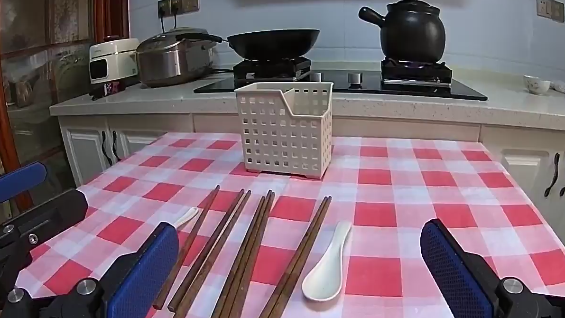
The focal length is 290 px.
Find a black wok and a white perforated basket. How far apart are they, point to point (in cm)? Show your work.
Black wok: at (278, 44), depth ≈ 83.4 cm
White perforated basket: at (286, 119), depth ≈ 45.7 cm
Difference in the image plane ≈ 25.9 cm
Depth difference = 83.4 - 45.7 = 37.7 cm
Total distance = √(difference in the image plane² + depth difference²) = √(25.9² + 37.7²) = 45.7 cm
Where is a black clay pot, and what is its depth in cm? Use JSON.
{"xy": [412, 34], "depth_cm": 75.2}
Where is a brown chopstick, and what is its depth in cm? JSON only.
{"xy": [209, 199], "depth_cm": 42.2}
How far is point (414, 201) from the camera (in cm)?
39.7
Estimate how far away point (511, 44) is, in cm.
97.0
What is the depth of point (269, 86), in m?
0.53
